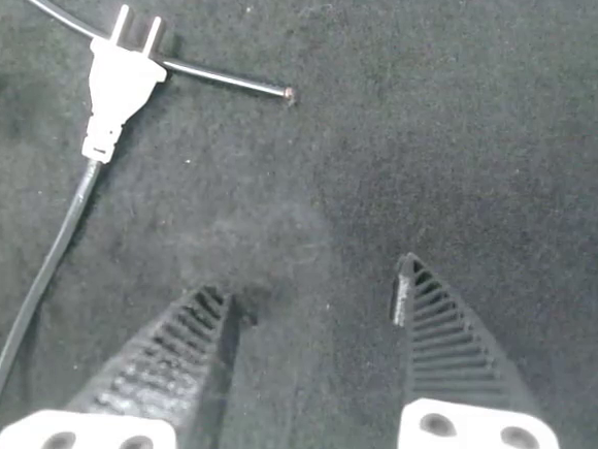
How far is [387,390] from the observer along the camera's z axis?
15.5 cm

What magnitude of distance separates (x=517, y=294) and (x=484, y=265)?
0.013 meters

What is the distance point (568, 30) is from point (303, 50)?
0.284ft

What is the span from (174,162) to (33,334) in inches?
3.21

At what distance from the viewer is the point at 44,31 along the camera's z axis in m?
0.174

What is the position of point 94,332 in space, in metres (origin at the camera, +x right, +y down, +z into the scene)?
(-0.073, 0.039, 0.169)

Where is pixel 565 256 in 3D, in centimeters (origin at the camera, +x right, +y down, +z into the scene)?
(8.4, 1.0, 14.9)

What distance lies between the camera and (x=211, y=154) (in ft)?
0.540

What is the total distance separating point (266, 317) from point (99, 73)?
0.333 feet

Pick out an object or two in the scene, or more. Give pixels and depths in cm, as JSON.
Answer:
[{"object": "loose plug", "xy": [117, 68], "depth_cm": 15.9}]

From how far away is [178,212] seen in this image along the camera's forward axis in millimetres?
166

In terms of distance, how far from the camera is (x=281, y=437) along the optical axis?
0.523ft

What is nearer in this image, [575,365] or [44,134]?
[575,365]

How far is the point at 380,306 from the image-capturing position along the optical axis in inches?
6.15

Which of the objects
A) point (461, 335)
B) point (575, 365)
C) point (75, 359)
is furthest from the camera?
point (75, 359)

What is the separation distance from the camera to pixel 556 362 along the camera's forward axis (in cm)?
14.9

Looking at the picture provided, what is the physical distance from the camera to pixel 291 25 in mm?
162
